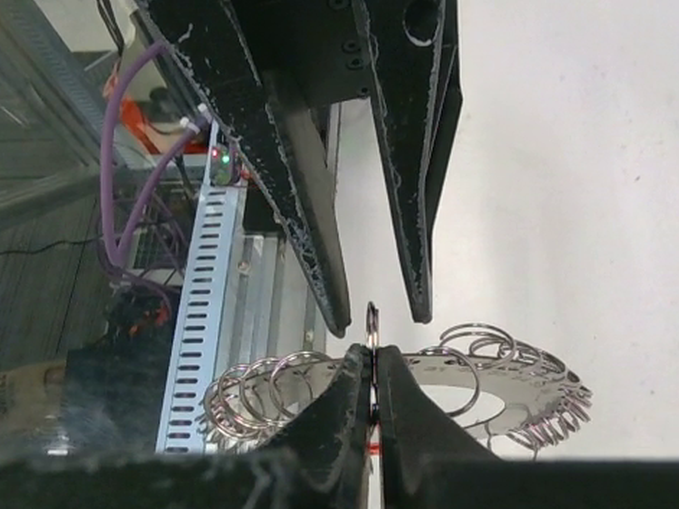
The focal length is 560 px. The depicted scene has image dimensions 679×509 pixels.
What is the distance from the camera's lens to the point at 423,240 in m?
0.147

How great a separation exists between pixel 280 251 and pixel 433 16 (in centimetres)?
38.6

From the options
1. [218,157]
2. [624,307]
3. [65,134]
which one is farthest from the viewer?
[65,134]

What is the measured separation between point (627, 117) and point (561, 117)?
0.204ft

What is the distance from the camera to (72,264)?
3.026 feet

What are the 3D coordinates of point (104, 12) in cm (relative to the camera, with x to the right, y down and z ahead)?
(-28.3, -29.2, 71.6)

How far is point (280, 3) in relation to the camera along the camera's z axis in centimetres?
12.3

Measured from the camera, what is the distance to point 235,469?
33mm

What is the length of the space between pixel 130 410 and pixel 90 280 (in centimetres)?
51.4

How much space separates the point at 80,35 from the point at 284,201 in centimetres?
76.1

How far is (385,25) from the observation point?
123 mm

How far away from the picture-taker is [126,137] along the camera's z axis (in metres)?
1.119

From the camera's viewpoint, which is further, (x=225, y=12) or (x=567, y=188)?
(x=567, y=188)

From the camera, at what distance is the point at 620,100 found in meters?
0.528

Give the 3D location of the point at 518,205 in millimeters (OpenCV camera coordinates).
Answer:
(159, -43, 490)

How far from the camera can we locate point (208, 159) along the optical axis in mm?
558

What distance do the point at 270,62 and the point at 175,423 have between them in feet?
1.217

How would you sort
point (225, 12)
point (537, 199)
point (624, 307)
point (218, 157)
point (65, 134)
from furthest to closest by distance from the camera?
point (65, 134)
point (218, 157)
point (537, 199)
point (624, 307)
point (225, 12)

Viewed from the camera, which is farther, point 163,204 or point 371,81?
point 163,204

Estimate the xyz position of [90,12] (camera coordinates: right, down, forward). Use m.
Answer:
(-0.310, -0.301, 0.740)

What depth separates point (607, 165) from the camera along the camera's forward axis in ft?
1.632

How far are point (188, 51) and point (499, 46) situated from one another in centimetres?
51.5

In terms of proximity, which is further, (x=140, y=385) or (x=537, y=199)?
(x=537, y=199)
